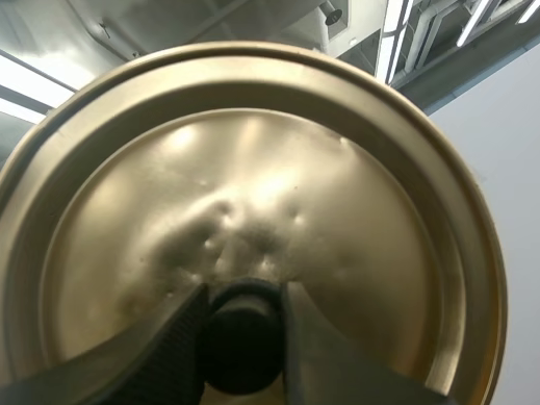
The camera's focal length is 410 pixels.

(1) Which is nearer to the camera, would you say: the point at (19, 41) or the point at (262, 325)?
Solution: The point at (262, 325) is the nearer one.
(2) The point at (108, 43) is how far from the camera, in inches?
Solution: Its depth is about 20.8 inches.
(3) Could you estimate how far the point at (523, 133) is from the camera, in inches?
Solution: Approximately 21.6 inches.
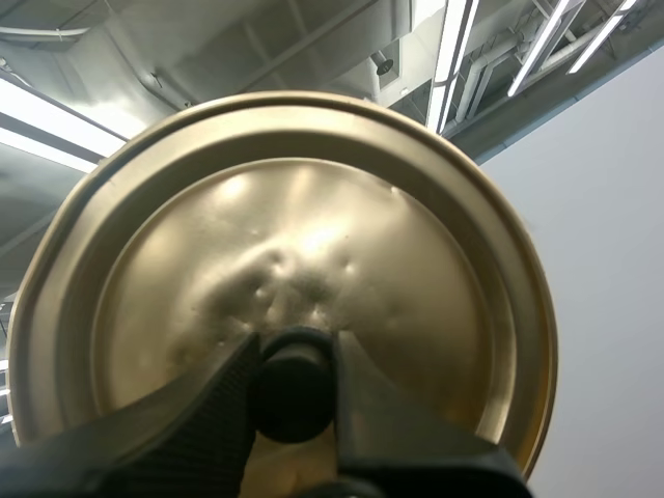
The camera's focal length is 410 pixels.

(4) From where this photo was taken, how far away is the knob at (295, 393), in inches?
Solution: Around 4.2 inches.
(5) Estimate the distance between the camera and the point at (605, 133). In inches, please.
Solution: It's about 22.1 inches away.
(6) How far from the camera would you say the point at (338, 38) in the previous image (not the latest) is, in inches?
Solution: Maybe 23.8 inches.
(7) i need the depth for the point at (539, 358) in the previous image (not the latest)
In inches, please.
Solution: 19.6 inches or so.
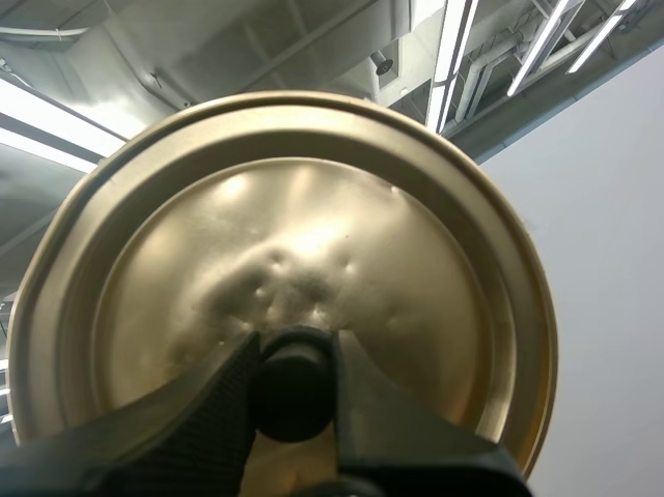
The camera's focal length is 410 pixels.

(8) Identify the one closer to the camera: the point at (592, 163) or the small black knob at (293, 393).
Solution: Looks like the small black knob at (293, 393).
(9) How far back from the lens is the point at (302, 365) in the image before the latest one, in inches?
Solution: Depth: 4.2 inches.
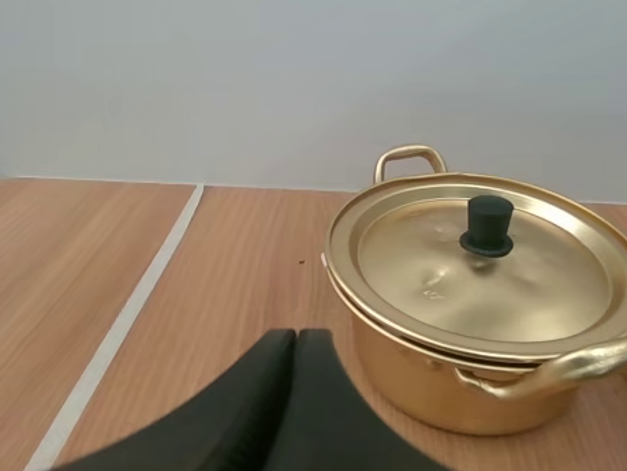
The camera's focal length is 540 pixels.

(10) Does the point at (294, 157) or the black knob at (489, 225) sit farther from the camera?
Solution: Farther: the point at (294, 157)
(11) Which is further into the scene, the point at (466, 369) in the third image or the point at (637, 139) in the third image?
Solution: My answer is the point at (637, 139) in the third image.
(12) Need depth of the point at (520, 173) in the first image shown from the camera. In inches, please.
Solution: Depth: 21.4 inches.
